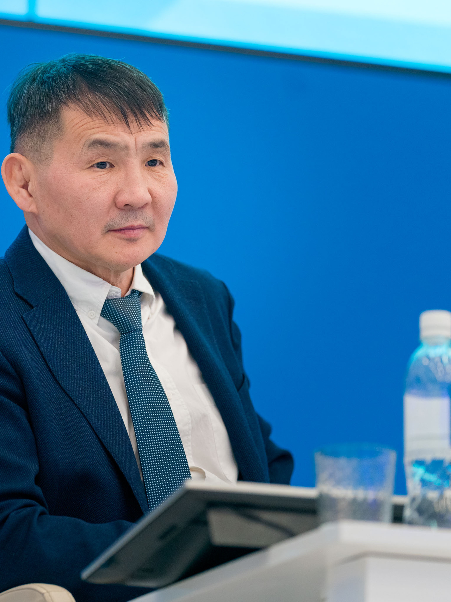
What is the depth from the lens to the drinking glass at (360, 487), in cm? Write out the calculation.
Edges: (316, 481), (394, 481)
True size across the line of sight ≈ 7.2 cm
Size in the image = 394 - 316 = 78 px
Focal length ≈ 4450 px
Distance = focal length × true size / size in the image = 4450 × 7.2 / 78 = 410.8 cm
